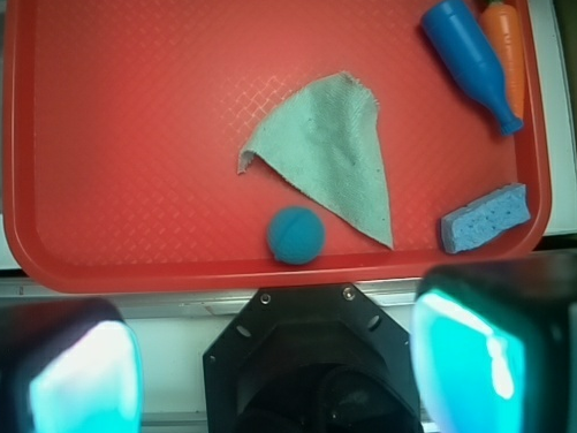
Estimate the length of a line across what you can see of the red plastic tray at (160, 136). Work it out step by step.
Real span ≈ 40.0 cm
Opposite edges: (4, 99), (540, 99)
Span in pixels = 540 - 4 = 536 px
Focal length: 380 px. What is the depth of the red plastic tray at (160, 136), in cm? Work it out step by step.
Depth = focal length * real span / span in pixels = 380 * 40.0 / 536 = 28.4 cm
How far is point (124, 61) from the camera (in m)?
0.286
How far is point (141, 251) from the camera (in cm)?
27.6
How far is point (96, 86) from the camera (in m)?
0.283
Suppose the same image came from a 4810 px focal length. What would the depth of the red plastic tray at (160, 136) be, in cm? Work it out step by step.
Depth = focal length * real span / span in pixels = 4810 * 40.0 / 536 = 359.0 cm
